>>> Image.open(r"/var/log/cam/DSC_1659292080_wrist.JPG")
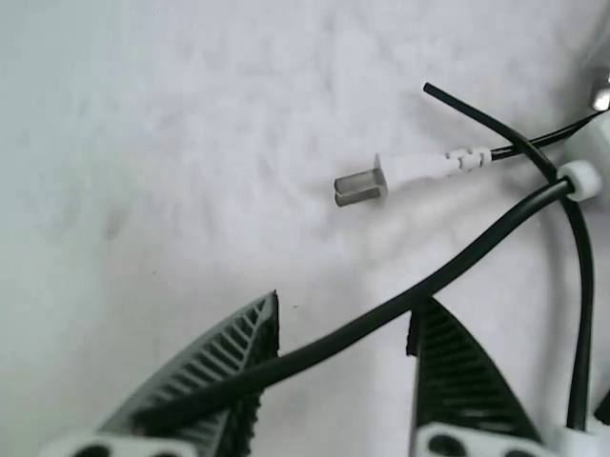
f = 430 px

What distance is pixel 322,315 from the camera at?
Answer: About 148 mm.
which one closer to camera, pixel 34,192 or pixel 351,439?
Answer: Pixel 351,439.
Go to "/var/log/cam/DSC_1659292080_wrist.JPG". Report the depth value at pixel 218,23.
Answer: About 185 mm.
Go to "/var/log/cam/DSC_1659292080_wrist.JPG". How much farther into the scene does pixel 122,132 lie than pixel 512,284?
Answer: About 46 mm.
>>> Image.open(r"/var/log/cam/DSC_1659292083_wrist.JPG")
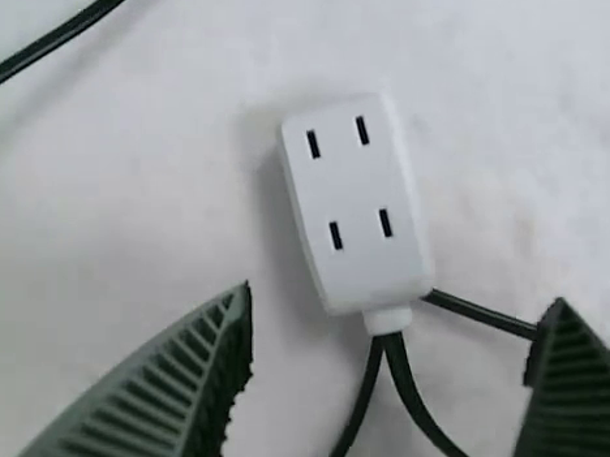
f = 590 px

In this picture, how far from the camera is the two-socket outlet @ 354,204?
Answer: About 140 mm.
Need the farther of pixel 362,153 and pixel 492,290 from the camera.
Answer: Pixel 492,290.
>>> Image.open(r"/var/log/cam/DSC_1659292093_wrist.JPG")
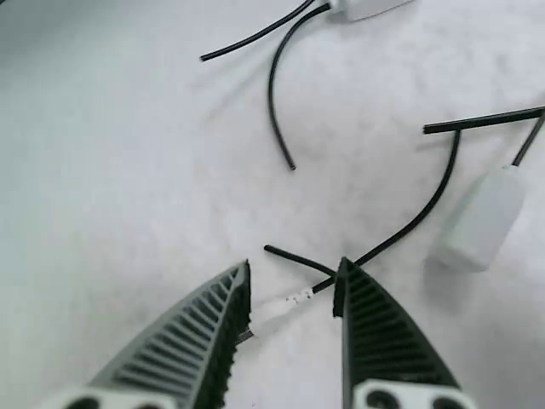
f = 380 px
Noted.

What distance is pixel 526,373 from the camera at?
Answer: About 176 mm.
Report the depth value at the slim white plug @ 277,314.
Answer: About 213 mm.
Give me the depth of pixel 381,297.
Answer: About 108 mm.
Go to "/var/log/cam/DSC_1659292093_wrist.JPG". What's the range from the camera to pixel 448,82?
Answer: About 221 mm.
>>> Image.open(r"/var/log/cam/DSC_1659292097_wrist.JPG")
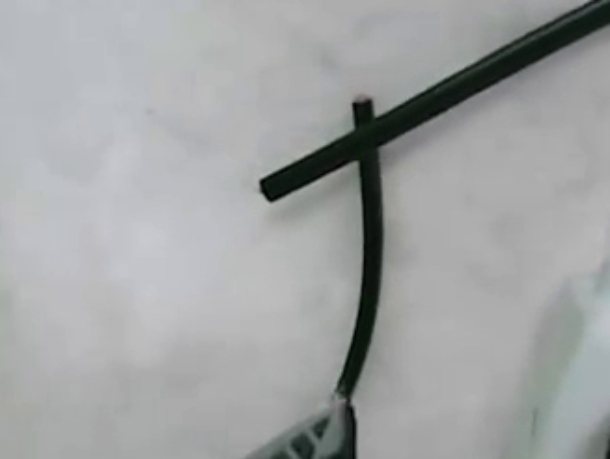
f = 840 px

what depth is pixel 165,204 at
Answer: About 154 mm.
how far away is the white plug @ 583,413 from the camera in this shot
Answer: About 144 mm.
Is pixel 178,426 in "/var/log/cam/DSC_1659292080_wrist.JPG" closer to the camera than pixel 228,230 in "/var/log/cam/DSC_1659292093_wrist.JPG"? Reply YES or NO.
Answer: YES.
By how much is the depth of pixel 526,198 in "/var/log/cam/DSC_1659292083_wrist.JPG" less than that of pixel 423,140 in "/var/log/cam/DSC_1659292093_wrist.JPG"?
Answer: 54 mm.
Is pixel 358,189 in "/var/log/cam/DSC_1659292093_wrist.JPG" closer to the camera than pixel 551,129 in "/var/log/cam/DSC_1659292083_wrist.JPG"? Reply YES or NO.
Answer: NO.
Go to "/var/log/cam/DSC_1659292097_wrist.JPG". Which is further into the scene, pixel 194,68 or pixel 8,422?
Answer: Pixel 8,422.
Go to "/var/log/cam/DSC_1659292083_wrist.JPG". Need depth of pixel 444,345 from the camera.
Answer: About 165 mm.
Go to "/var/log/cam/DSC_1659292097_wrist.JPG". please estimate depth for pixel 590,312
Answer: About 143 mm.
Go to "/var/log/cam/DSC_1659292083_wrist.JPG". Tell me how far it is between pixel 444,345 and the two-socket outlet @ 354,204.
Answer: About 52 mm.
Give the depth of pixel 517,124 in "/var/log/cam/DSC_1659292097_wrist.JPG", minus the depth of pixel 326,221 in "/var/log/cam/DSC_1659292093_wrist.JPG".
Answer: -79 mm.
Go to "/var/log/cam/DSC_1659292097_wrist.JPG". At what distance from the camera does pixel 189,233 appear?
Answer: About 155 mm.
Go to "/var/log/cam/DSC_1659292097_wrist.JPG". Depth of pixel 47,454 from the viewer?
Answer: About 172 mm.
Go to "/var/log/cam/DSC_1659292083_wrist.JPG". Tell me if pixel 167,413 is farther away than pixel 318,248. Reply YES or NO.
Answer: NO.
